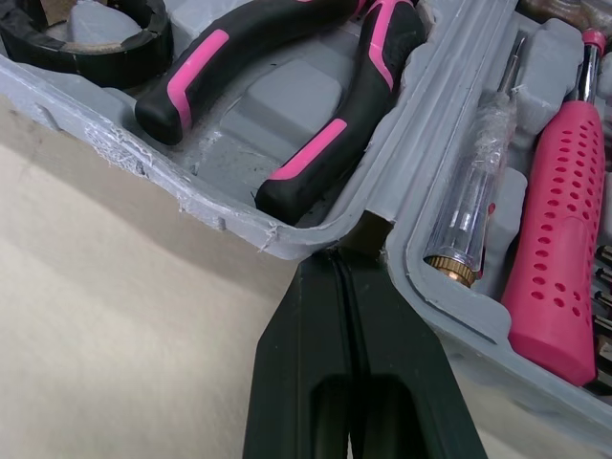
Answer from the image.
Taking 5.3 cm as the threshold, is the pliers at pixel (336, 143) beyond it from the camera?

Yes

